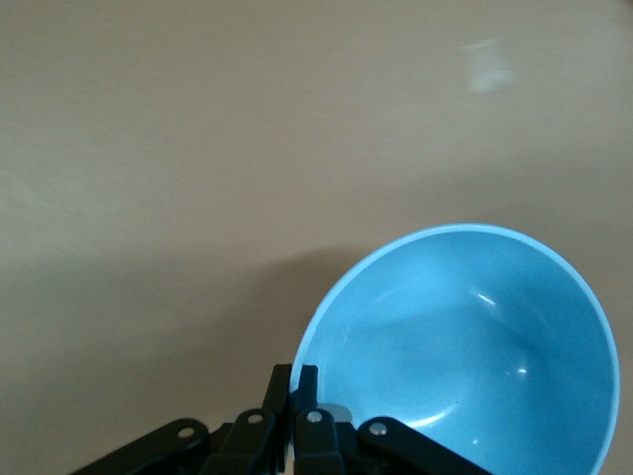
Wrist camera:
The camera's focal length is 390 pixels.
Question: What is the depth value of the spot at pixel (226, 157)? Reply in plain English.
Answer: 24.1 cm, roughly.

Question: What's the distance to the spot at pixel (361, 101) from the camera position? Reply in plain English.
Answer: The camera is 24.4 cm from the spot at pixel (361, 101).

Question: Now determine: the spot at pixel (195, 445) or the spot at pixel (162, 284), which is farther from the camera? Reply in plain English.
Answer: Looks like the spot at pixel (162, 284).

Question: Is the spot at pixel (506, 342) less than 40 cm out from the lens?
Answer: Yes

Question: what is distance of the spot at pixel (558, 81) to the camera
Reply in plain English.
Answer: About 25.2 cm from the camera.

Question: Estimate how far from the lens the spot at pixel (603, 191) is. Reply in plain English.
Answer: Roughly 26.3 cm.

